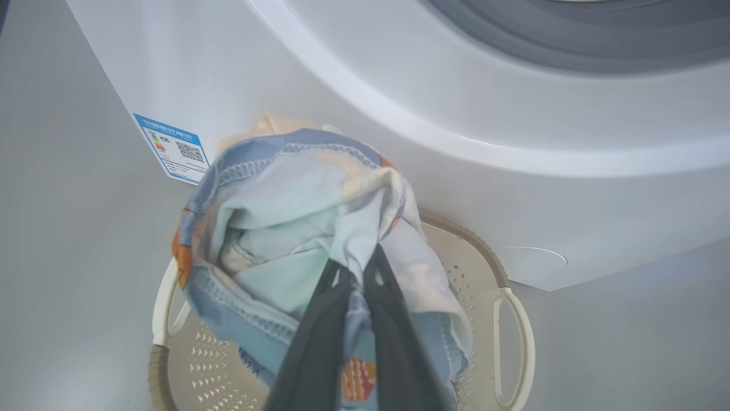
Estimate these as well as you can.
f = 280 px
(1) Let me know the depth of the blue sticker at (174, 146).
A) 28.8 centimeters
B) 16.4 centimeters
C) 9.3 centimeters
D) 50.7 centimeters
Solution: A
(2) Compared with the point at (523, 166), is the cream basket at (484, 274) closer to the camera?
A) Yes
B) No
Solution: B
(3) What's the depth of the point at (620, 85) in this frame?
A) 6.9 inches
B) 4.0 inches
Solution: A
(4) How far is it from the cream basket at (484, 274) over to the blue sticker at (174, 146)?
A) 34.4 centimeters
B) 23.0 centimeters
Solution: A
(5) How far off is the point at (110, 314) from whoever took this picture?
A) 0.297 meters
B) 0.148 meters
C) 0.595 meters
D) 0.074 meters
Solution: A
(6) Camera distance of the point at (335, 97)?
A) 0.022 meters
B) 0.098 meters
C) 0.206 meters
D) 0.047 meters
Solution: C
